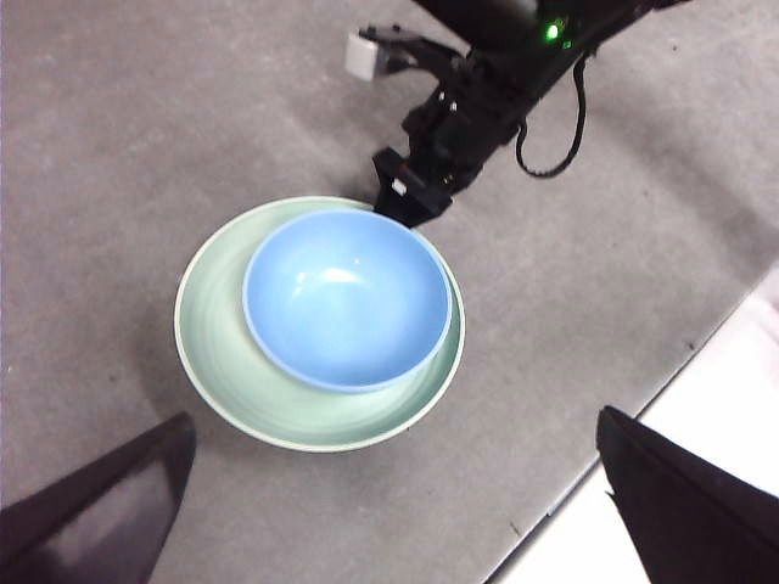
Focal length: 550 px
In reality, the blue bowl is 13.5 centimeters wide.
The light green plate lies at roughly 34.0 centimeters from the camera.
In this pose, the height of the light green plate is 5.6 centimeters.
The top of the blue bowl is 5.6 centimeters above the table.
